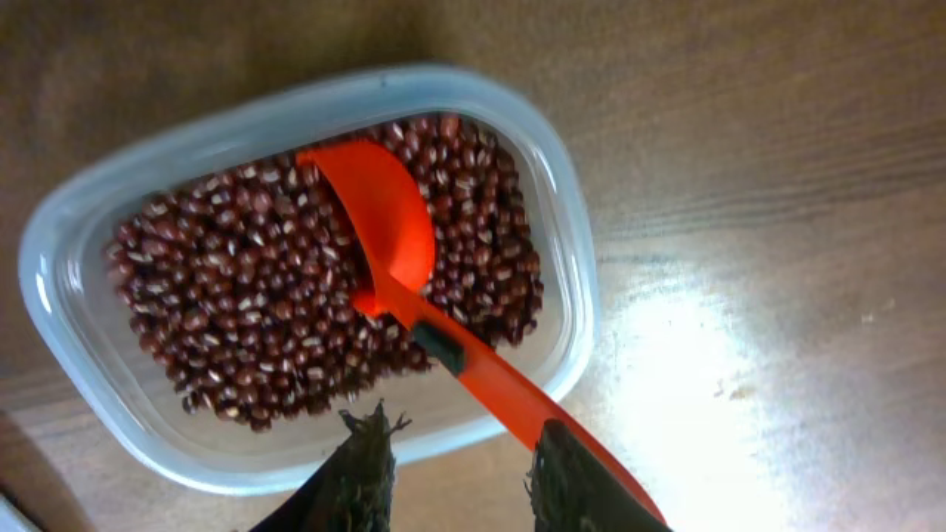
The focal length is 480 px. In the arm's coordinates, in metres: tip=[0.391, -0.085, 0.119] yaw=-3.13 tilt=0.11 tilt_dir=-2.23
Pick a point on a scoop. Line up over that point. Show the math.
Scoop: at (365, 175)
Where the gripper would land: (453, 285)
Offset right in the image ≈ -0.028 m
Offset up in the image ≈ 0.041 m
Image right, in the arm's axes = (cos(yaw), sin(yaw)) = (cos(-3.13), sin(-3.13)) = (-1.000, -0.012)
Image up, in the arm's axes = (-sin(yaw), cos(yaw)) = (0.012, -1.000)
Move = offset right × image right + offset up × image up = -0.028 × (-1.000, -0.012) + 0.041 × (0.012, -1.000) = (0.028, -0.041) m
New position = tip + move = (0.391, -0.085) + (0.028, -0.041) = (0.419, -0.126) m
Distance to move = √(0.028² + (-0.041)²) = 0.050 m
Already lined up (within 0.02 m)? 0.050 ≥ 0.02, so no
